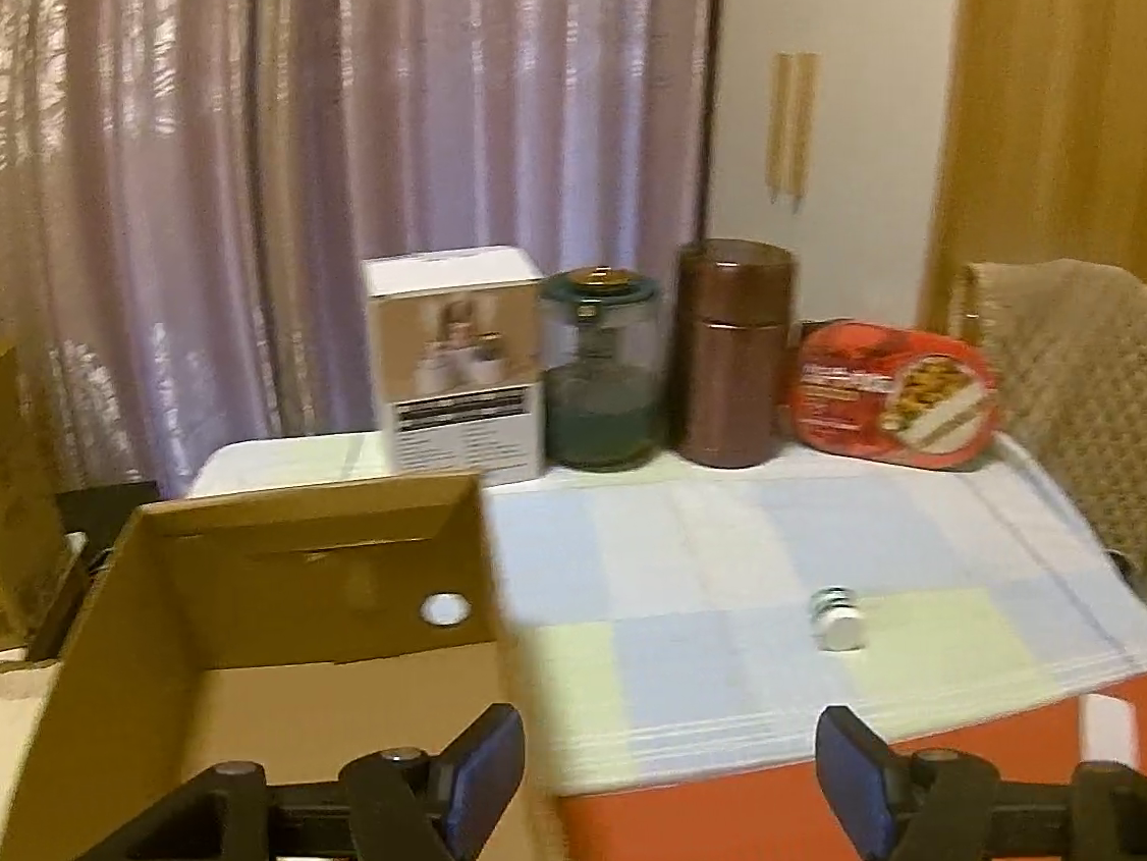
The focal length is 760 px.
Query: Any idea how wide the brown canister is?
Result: 102 mm.
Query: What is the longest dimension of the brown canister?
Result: 210 mm.
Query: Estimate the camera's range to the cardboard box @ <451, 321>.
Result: 554 mm.
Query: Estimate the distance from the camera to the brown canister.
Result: 625 mm.
